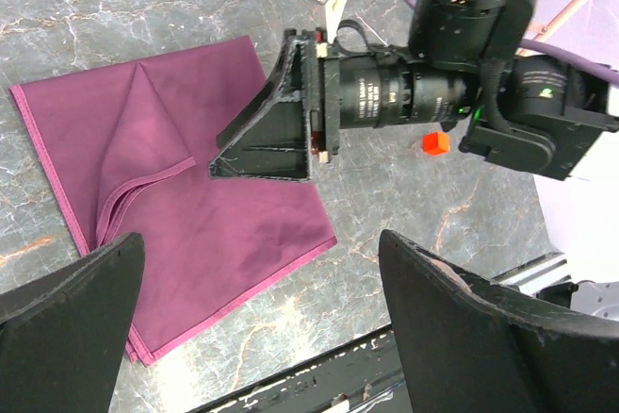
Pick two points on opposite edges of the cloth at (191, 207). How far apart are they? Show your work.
Real size ≈ 24.8 cm
Edges: (128, 63), (235, 307)
Size in the image = √((235 − 128)² + (307 − 63)²) = 266 px
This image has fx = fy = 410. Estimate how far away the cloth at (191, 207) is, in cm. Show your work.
Depth = focal length × real size ÷ size in the image = 410 × 24.8 ÷ 266 = 38.2 cm
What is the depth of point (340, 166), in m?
0.496
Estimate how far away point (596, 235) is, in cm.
72.2
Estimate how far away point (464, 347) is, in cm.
8.5
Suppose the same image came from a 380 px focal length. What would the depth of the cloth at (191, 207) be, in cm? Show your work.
Depth = focal length × real size ÷ size in the image = 380 × 24.8 ÷ 266 = 35.4 cm
